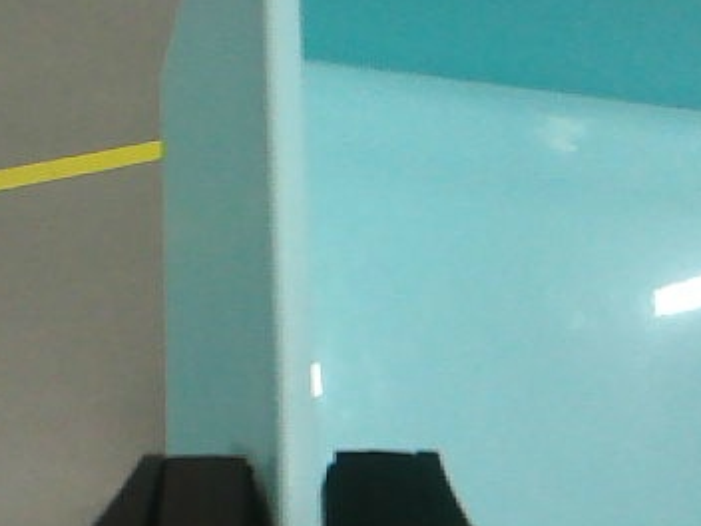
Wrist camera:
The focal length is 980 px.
Question: For this image, determine the depth of the spot at (694, 493). Give it in meters.
Answer: 0.242 m

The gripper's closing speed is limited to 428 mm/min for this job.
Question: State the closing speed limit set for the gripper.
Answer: 428 mm/min

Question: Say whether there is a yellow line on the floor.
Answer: Yes, there is.

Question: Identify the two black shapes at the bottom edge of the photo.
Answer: They are the fingers of the gripper.

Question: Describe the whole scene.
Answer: A glossy light turquoise container fills most of the view, with bright reflections on its smooth inside surface. To its left is a plain grey-brown surface crossed by a yellow stripe. Two dark gripper fingers show at the bottom edge, on either side of the container's rim.

